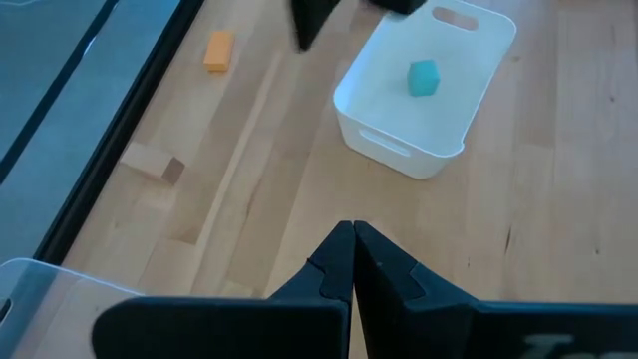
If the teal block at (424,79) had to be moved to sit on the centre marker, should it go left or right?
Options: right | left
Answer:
left
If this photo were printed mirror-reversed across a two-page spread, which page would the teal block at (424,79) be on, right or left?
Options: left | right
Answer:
left
